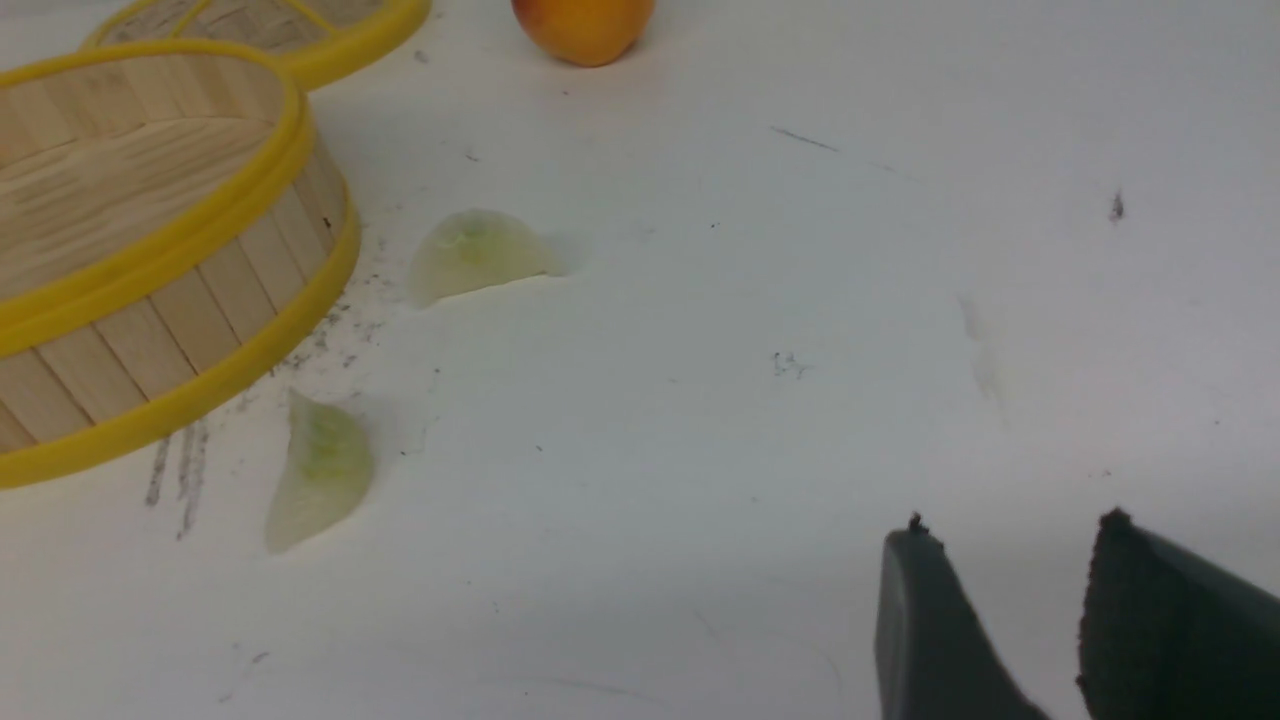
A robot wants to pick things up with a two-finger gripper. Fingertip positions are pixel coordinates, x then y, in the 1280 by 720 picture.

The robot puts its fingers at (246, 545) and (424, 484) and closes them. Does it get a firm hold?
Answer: No

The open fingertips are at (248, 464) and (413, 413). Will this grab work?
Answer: Yes

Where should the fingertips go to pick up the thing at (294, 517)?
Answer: [[254, 478], [398, 428]]

